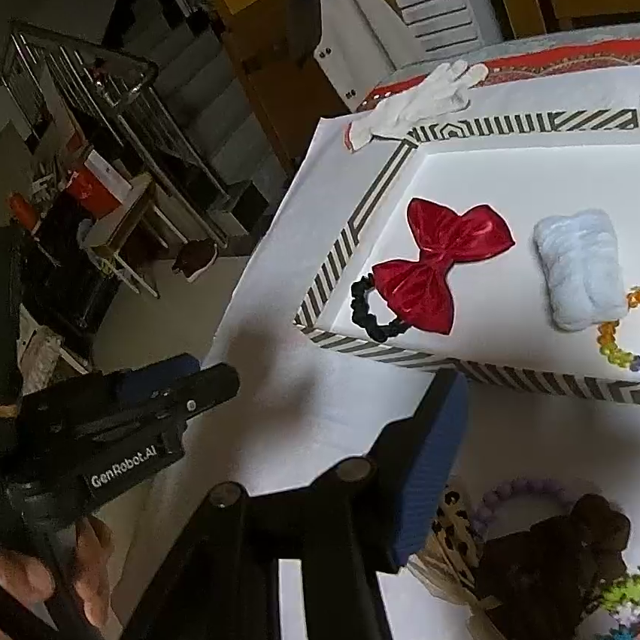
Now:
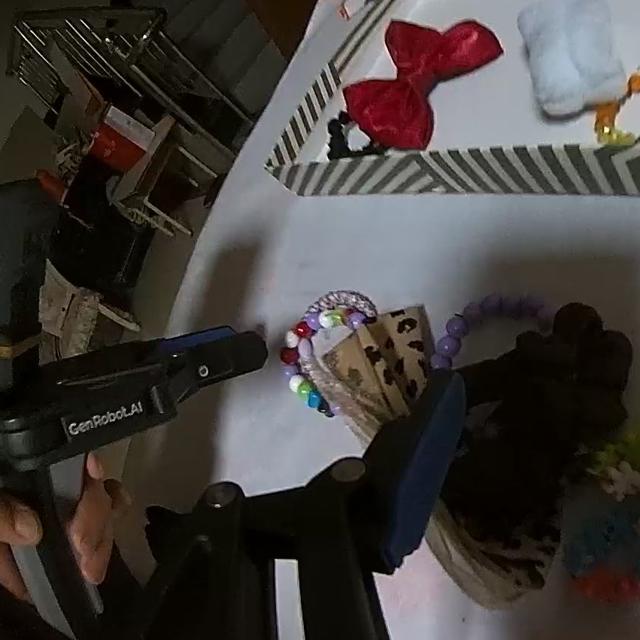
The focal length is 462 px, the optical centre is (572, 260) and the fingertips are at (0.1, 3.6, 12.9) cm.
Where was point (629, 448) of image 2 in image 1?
[629, 589]
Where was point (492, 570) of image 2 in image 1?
out of view
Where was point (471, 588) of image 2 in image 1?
out of view
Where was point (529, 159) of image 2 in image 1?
[553, 380]
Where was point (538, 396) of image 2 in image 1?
[560, 557]
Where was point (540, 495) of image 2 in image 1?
[567, 623]
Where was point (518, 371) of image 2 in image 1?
[544, 540]
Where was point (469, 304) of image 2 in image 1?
[502, 483]
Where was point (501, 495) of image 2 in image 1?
[540, 624]
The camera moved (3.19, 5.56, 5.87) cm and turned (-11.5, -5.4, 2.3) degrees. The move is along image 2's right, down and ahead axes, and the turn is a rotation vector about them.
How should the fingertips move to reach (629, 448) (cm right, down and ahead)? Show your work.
Same point in image 1: (629, 589)
Lens distortion: too large to triangulate
Depth by eye: about 14.4 cm
Right of the camera: about 1.9 cm
Down from the camera: about 6.3 cm
Offset = (right, down, depth) - fingertips = (1.9, 6.3, 14.4) - (0.1, 3.6, 12.9) = (1.8, 2.7, 1.5) cm
Between the fingers? no
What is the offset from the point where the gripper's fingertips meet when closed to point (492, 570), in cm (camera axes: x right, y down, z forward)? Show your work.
Same point in image 1: out of view, so can't triangulate
Depth by eye: about 11.4 cm
Right of the camera: about -2.4 cm
Down from the camera: about 9.3 cm
Offset = (right, down, depth) - fingertips = (-2.4, 9.3, 11.4) - (0.1, 3.6, 12.9) = (-2.5, 5.7, -1.5) cm
Between the fingers? no
